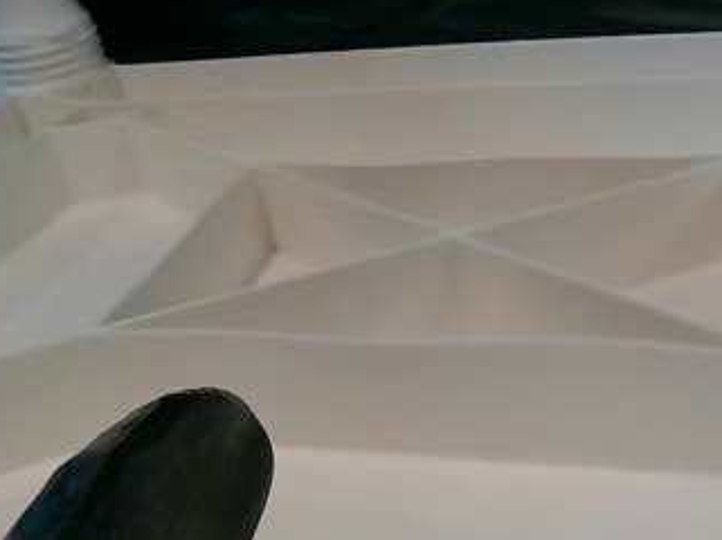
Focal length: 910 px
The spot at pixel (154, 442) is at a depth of 8.6 cm.
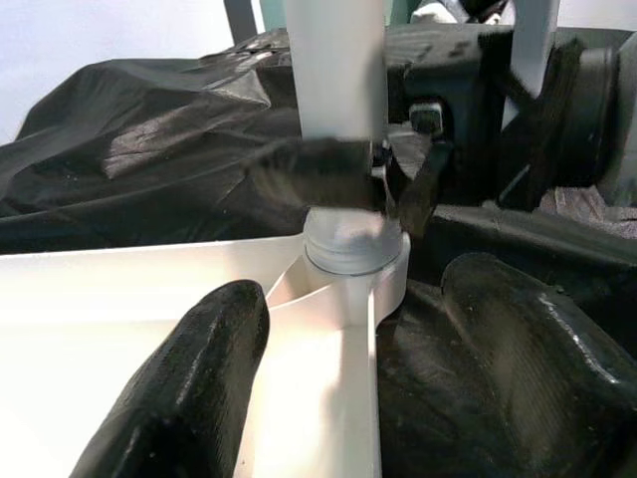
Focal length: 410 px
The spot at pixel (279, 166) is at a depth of 14.0 cm.
